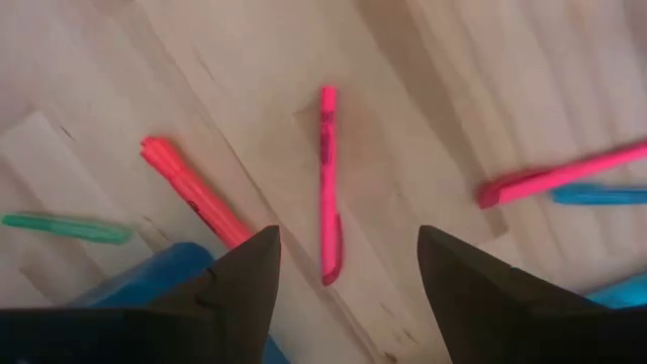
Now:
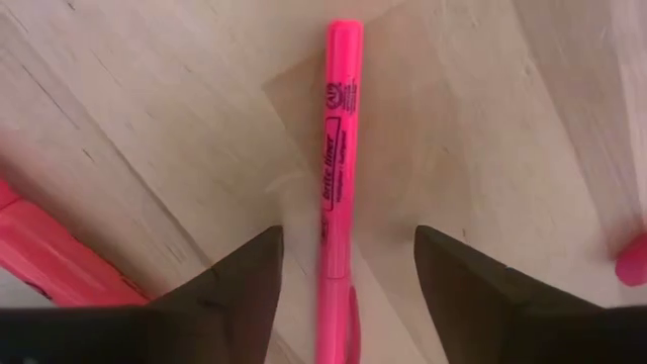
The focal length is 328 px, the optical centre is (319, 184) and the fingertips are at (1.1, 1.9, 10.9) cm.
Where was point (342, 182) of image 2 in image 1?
[329, 156]
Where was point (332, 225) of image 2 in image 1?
[326, 176]
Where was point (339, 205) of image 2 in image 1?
[329, 167]
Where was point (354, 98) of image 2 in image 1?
[333, 117]
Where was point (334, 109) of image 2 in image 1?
[324, 122]
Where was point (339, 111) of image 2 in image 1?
[326, 123]
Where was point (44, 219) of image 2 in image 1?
[196, 176]
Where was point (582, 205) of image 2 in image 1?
[452, 167]
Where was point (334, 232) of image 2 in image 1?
[327, 179]
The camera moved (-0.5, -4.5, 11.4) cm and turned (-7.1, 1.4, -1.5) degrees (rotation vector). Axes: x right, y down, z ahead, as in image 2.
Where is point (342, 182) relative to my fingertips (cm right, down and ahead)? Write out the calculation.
Same point in image 1: (329, 156)
Lens distortion: small
Without the rotation = (329, 156) rotated by (7.1, -1.4, 1.5) degrees = (322, 115)
Shift in y = 115 − 182 = -67 px
Pixels from centre = 115 − 184 = -69 px
Depth = (focal length × move down − pixels from centre × move ahead) / shift = (328 × (-4.5) − (-69) × 11.4) / (-67) = (-1476 − (-786.6)) / (-67) = -689.4 / (-67) = 10.3 cm
Right of the camera = (x − centre x) × depth / focal length = (342 − 319) × 10.3 / 328 = 0.7 cm
Down from the camera = (y − centre y) × depth / focal length = (182 − 184) × 10.3 / 328 = -0.1 cm
From the fingertips = (right, down, depth) − fingertips = (0.7, -0.1, 10.3) − (1.1, 1.9, 10.9) = (-0.4, -2.0, -0.6) cm
Between the fingers? no
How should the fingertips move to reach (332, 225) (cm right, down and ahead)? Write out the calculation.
Same point in image 1: (326, 176)
Lens distortion: small
Without the rotation = (326, 176) rotated by (7.1, -1.4, 1.5) degrees = (319, 135)
Shift in y = 135 − 225 = -90 px
Pixels from centre = 135 − 184 = -49 px
Depth = (focal length × move down − pixels from centre × move ahead) / shift = (328 × (-4.5) − (-49) × 11.4) / (-90) = (-1476 − (-558.6)) / (-90) = -917.4 / (-90) = 10.2 cm
Right of the camera = (x − centre x) × depth / focal length = (332 − 319) × 10.2 / 328 = 0.4 cm
Down from the camera = (y − centre y) × depth / focal length = (225 − 184) × 10.2 / 328 = 1.3 cm
From the fingertips = (right, down, depth) − fingertips = (0.4, 1.3, 10.2) − (1.1, 1.9, 10.9) = (-0.7, -0.6, -0.7) cm
Between the fingers? yes
